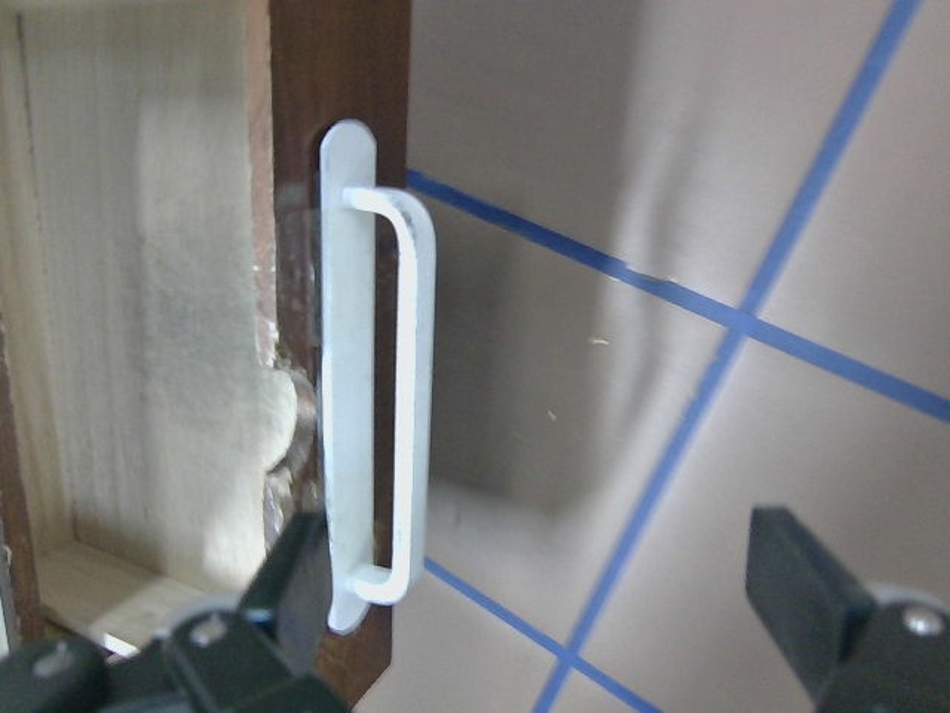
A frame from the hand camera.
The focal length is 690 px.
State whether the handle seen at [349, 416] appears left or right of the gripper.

left

